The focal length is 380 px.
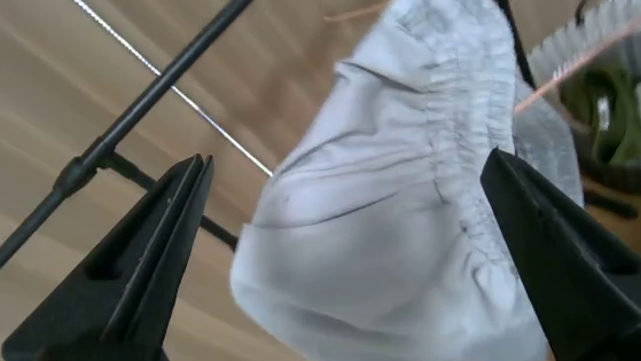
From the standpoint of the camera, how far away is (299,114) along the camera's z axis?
3.030ft

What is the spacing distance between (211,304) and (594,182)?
3.877 ft

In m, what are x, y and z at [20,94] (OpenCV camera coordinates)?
(-0.517, -0.148, 0.632)

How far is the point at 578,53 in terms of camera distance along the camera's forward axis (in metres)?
1.033

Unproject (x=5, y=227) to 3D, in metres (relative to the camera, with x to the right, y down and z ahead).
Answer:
(-0.596, 0.089, 0.694)

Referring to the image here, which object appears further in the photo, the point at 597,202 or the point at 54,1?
the point at 597,202

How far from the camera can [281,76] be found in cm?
85.9

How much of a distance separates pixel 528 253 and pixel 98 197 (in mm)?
829

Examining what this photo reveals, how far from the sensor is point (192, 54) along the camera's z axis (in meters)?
0.488

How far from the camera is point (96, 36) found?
660mm

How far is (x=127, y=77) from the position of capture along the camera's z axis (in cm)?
70.9

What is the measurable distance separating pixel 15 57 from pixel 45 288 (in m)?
0.470

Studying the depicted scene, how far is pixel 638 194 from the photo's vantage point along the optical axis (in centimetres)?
105.1

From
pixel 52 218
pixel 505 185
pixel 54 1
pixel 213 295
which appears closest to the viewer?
pixel 505 185

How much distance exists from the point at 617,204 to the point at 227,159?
1095 mm

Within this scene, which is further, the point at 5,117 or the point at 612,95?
the point at 612,95

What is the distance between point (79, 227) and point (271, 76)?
0.516 m

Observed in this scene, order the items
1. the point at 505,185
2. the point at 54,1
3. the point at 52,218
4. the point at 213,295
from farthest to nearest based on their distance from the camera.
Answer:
1. the point at 213,295
2. the point at 52,218
3. the point at 54,1
4. the point at 505,185

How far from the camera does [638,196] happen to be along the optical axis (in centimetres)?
106.1

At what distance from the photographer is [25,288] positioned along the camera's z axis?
760mm

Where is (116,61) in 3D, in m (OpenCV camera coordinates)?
(-0.382, -0.223, 0.690)

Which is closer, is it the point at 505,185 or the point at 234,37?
the point at 505,185

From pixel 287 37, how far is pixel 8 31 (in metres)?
0.502
